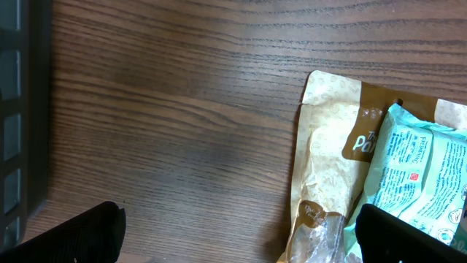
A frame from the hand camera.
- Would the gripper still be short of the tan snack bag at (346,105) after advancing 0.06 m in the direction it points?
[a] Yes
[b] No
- [a]
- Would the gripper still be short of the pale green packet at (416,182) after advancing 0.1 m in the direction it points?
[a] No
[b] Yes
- [a]
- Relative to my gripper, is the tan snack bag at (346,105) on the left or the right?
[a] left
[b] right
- [b]
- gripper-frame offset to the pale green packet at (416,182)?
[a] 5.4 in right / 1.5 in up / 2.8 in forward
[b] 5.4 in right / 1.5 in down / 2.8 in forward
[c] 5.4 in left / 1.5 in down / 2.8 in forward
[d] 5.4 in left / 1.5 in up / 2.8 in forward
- [b]
